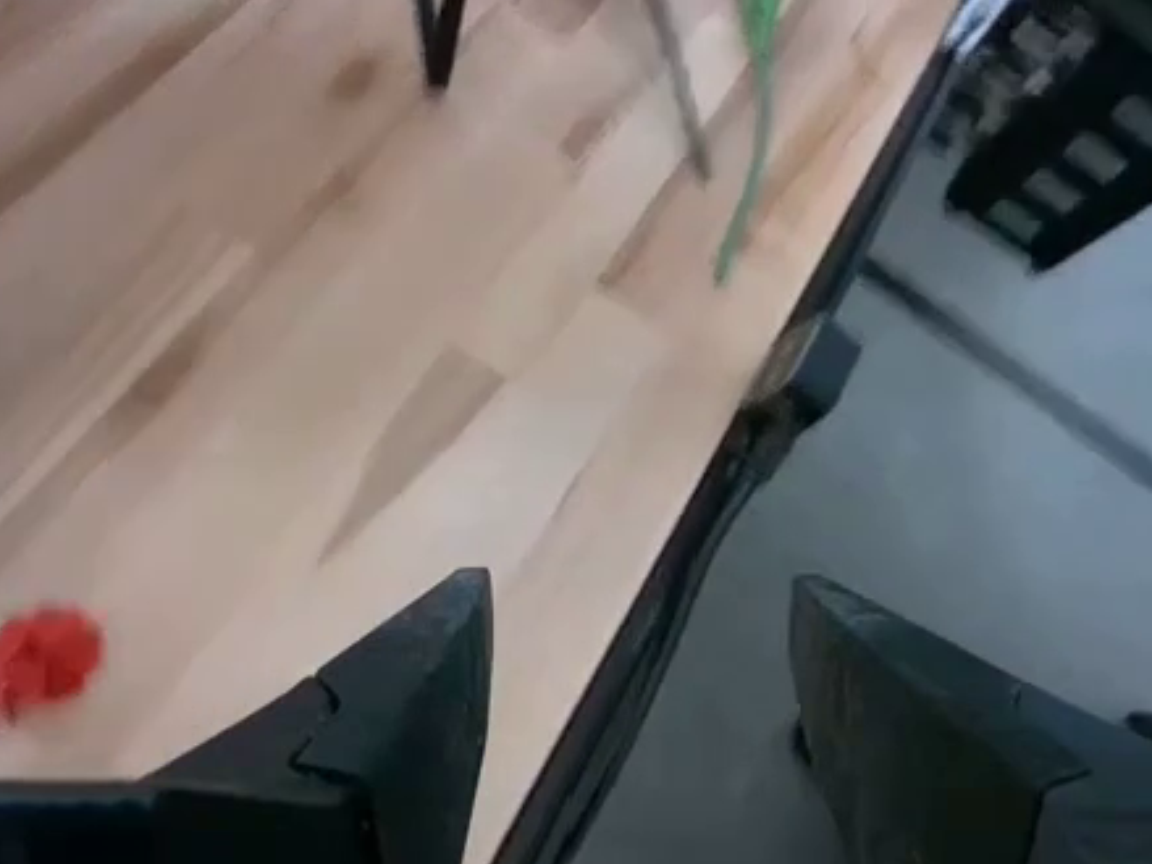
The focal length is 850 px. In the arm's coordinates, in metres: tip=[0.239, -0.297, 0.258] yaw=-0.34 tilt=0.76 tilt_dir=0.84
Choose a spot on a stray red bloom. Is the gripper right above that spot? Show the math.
Stray red bloom: at (19, 670)
Going straight down, the gripper lands at: (381, 723)
Gap right in the image: about -0.128 m
Gap up in the image: about 0.014 m
Image right, in the arm's axes = (cos(yaw), sin(yaw)) = (cos(-0.34), sin(-0.34)) = (0.943, -0.333)
Image up, in the arm's axes = (-sin(yaw), cos(yaw)) = (0.333, 0.943)
Move = gap right * image right + gap up * image up = -0.128 * (0.943, -0.333) + 0.014 * (0.333, 0.943) = (-0.116, 0.056) m
Goal = tip + move = (0.239, -0.297) + (-0.116, 0.056) = (0.123, -0.241) m
Distance to move = sqrt((-0.116)^2 + 0.056^2) = 0.129 m
Lined up (within 0.02 m)? 0.129 >= 0.02, so no
